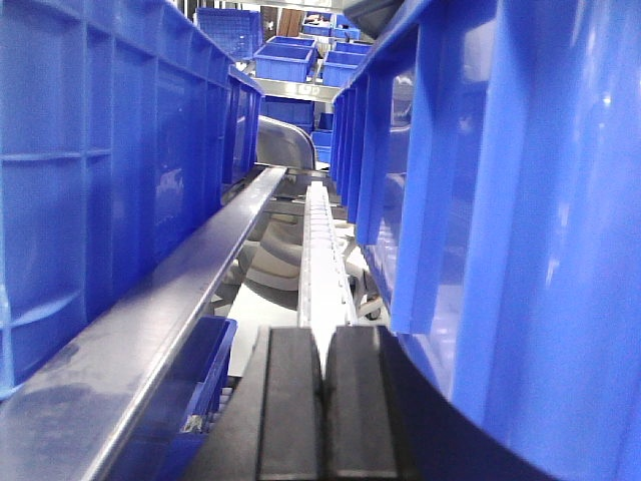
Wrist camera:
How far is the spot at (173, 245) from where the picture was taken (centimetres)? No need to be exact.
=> 38 centimetres.
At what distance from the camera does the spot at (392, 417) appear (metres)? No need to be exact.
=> 0.08 metres.
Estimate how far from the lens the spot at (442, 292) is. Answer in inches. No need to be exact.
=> 9 inches.
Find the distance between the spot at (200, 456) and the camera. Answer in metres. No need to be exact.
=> 0.07 metres.
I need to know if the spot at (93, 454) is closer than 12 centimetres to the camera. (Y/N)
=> N.
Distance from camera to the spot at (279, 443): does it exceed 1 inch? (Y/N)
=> Y.
